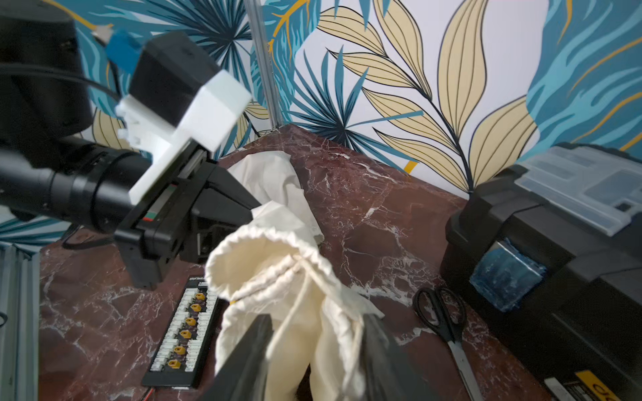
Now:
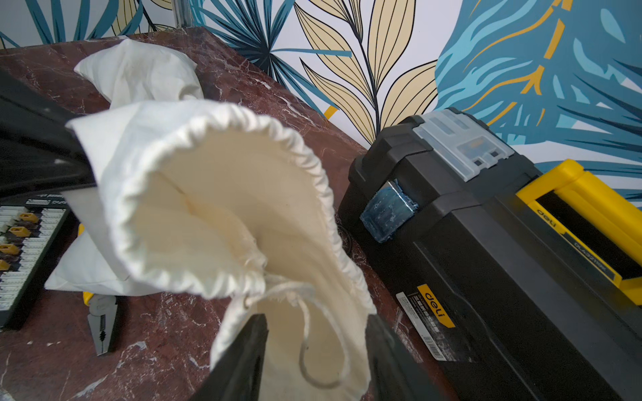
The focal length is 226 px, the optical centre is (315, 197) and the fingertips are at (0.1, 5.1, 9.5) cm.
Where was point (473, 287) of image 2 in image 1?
out of view
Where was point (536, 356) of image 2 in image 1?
out of view
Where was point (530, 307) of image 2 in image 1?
out of view
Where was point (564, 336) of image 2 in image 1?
out of view
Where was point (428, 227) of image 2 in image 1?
[569, 295]
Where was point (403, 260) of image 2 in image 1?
[543, 335]
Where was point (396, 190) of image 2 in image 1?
[510, 252]
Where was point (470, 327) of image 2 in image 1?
out of view
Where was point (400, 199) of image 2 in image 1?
[518, 262]
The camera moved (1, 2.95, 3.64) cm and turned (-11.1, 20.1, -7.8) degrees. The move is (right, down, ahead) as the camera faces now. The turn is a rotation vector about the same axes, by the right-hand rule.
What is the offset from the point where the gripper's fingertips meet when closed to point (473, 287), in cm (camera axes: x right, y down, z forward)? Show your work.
Same point in image 1: out of view, so can't triangulate
Depth by eye ≈ 22.4 cm
Right of the camera ≈ 15.7 cm
Down from the camera ≈ 8.4 cm
Offset = (right, down, depth) − fingertips = (15.7, 8.4, 22.4) − (0.1, 5.1, 9.5) = (15.6, 3.3, 12.9) cm
Is that point where the fingertips would close? no
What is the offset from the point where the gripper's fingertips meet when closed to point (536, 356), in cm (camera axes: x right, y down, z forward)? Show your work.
Same point in image 1: out of view, so can't triangulate
Depth by eye ≈ 19.5 cm
Right of the camera ≈ 19.2 cm
Down from the camera ≈ 12.9 cm
Offset = (right, down, depth) − fingertips = (19.2, 12.9, 19.5) − (0.1, 5.1, 9.5) = (19.1, 7.8, 10.0) cm
Is that point where the fingertips would close? no
